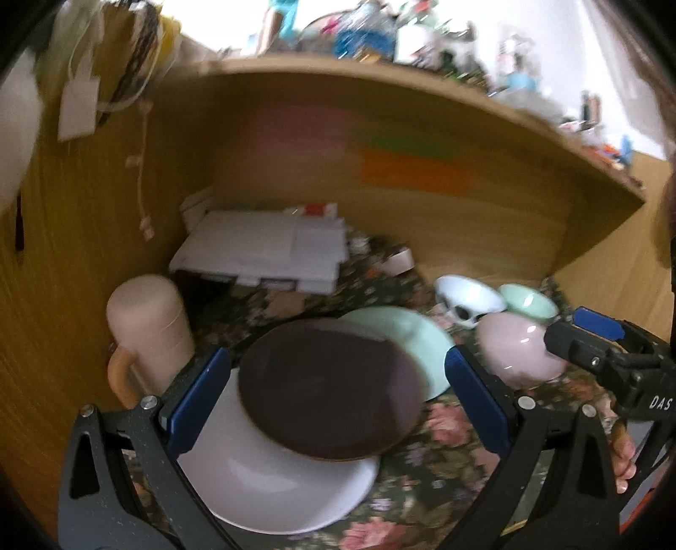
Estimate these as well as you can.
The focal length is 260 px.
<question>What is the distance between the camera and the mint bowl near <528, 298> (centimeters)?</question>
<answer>About 46.3 centimetres.</answer>
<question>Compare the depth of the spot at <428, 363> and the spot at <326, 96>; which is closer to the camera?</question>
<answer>The spot at <326, 96>.</answer>
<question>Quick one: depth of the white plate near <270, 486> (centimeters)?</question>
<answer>About 16.7 centimetres.</answer>
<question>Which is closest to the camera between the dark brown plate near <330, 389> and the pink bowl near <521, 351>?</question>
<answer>The dark brown plate.</answer>
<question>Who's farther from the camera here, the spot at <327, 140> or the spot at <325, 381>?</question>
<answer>The spot at <327, 140>.</answer>
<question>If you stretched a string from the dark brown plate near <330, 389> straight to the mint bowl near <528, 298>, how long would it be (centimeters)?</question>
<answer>About 48.2 centimetres.</answer>
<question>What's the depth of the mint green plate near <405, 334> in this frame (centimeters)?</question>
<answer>About 38.2 centimetres.</answer>
